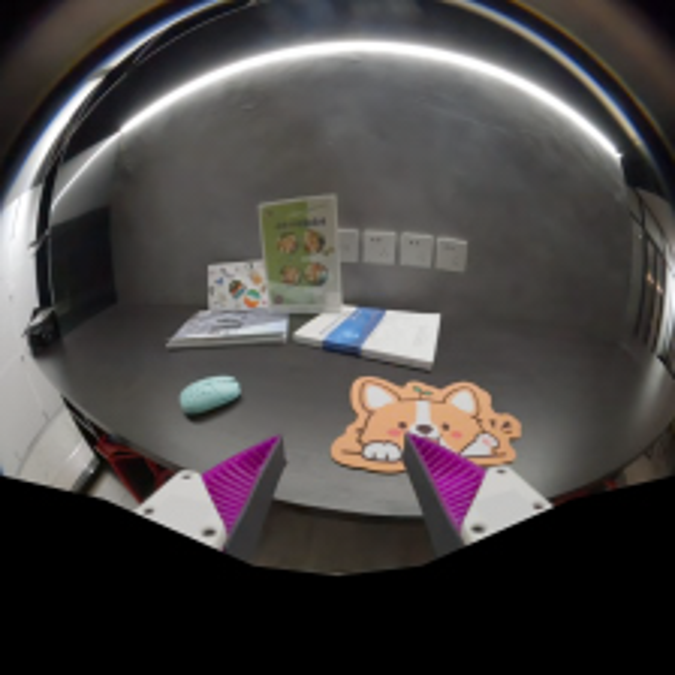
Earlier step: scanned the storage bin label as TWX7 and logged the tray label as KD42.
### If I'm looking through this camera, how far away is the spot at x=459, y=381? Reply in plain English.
The z-distance from the camera to the spot at x=459, y=381 is 442 millimeters.

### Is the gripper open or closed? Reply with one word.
Open

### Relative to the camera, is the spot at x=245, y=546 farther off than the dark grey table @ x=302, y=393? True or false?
false

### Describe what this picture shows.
A gripper with purple ribbed fingers reaches over a dark table holding a pale teal mouse, a corgi-shaped mat, and some books and cards near a grey wall with sockets.

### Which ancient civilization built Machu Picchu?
Machu Picchu was built by the Inca.

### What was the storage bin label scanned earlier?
TWX7

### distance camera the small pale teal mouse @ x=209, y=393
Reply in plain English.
Looking through the camera, the small pale teal mouse @ x=209, y=393 is about 357 millimeters away.

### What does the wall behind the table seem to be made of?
Concrete or plaster

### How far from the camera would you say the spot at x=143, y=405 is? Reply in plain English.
The spot at x=143, y=405 has a depth from the camera of 354 millimeters.

